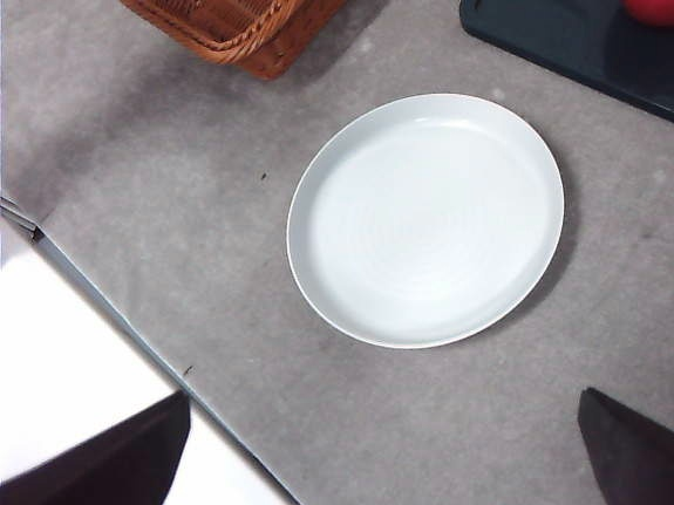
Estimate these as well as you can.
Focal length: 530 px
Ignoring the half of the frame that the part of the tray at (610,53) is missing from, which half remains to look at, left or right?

right

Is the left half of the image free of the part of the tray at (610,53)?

yes

